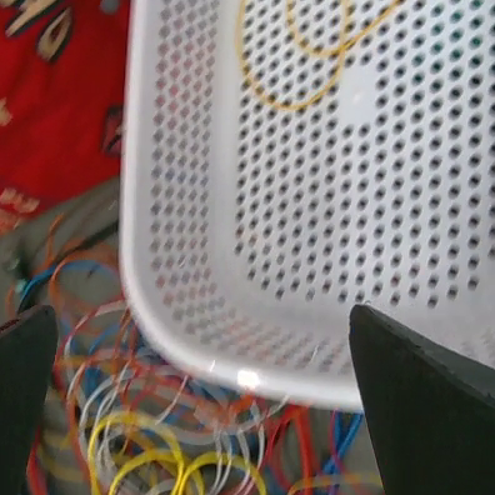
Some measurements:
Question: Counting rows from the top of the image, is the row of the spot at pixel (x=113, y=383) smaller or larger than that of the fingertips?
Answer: larger

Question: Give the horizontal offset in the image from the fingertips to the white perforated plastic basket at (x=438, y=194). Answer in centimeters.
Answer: right 13.9 centimeters

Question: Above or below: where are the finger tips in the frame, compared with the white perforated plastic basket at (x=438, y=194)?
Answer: below

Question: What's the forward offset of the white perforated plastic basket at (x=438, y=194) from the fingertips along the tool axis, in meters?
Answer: 0.134 meters

